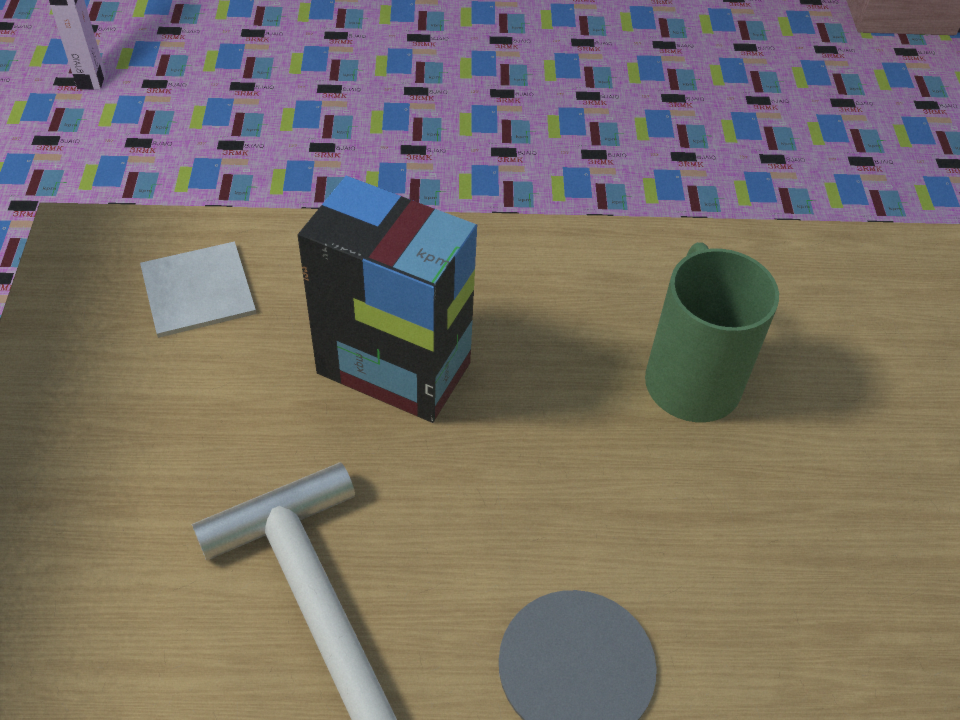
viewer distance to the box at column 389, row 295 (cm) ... 72.3
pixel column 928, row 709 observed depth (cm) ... 70.1
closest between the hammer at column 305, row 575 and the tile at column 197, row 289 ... hammer
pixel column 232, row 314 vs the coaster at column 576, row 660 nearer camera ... coaster at column 576, row 660
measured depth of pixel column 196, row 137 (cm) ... 212.4
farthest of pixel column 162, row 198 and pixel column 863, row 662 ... pixel column 162, row 198
